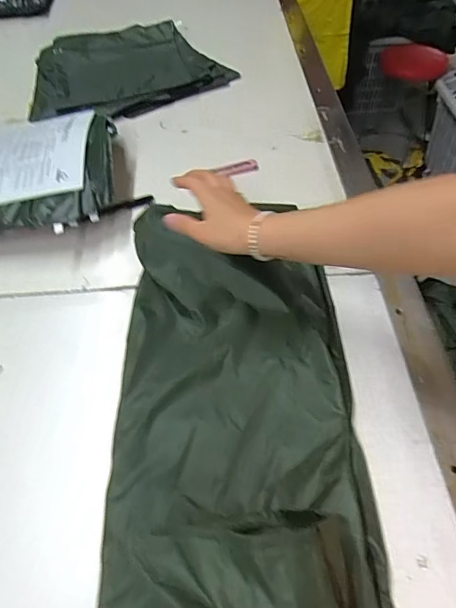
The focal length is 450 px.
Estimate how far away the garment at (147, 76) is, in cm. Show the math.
Opposite edges: (31, 104), (239, 73)
True size ~ 43.1 cm
Size in the image = sqrt((239 - 31)**2 + (104 - 73)**2) = 210 px
Distance = focal length * true size / size in the image = 450 * 43.1 / 210 = 92.4 cm
